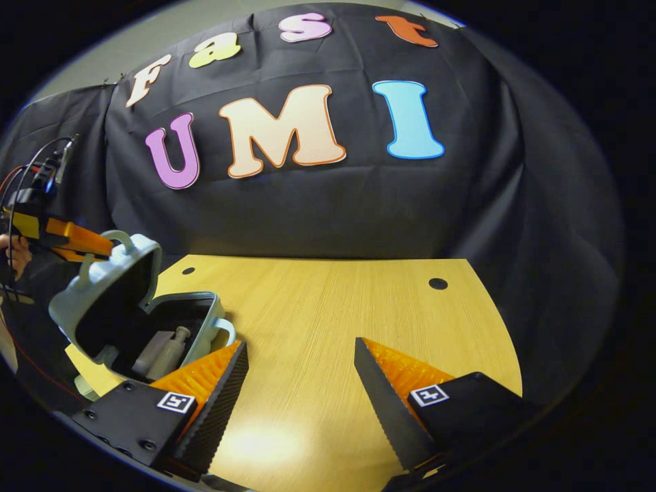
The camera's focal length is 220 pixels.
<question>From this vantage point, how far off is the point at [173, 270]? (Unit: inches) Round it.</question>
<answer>roughly 30 in</answer>
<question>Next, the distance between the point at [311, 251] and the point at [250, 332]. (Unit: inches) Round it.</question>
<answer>roughly 15 in</answer>
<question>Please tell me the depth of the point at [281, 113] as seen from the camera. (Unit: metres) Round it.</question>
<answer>roughly 0.53 m</answer>
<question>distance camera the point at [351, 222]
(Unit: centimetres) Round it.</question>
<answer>roughly 68 cm</answer>
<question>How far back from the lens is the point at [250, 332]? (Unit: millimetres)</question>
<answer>roughly 455 mm</answer>
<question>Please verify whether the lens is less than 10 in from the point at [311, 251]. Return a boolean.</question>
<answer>false</answer>
